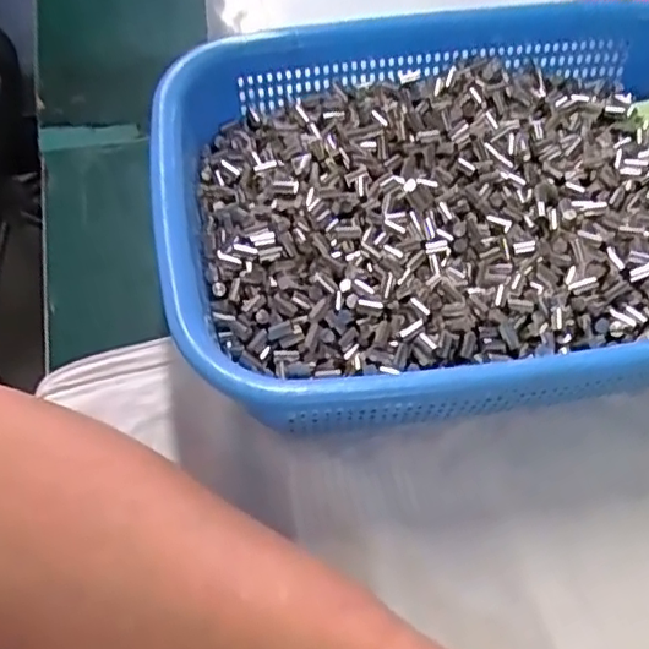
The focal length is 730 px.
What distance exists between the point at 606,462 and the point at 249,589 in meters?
0.169

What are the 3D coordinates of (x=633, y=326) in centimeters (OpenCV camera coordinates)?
(12.7, 0.1, 29.9)

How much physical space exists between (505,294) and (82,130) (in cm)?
27.2

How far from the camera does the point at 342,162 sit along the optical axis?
35.6cm

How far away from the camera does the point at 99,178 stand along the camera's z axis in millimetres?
415

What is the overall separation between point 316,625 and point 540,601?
0.358 ft

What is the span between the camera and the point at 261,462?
0.315m

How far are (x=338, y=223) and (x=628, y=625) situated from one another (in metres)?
0.207

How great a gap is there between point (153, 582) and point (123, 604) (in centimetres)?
1.2

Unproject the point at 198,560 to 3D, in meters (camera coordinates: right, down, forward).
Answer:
(-0.042, 0.079, 0.239)

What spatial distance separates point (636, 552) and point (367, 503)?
0.113 m

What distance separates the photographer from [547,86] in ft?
1.265

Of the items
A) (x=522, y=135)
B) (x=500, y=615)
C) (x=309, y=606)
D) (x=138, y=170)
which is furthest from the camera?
(x=138, y=170)

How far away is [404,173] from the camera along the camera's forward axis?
0.355m

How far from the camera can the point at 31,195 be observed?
1278 mm

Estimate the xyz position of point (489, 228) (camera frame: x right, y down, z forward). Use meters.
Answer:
(0.075, -0.043, 0.336)

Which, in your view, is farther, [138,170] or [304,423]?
[138,170]

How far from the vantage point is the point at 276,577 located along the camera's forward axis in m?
0.238

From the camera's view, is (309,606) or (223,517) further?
(223,517)

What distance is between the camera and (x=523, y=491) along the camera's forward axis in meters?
0.305

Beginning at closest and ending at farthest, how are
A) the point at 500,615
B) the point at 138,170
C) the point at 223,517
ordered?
the point at 223,517 < the point at 500,615 < the point at 138,170

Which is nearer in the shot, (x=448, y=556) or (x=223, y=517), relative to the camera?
(x=223, y=517)

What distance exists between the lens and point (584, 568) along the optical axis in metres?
0.290
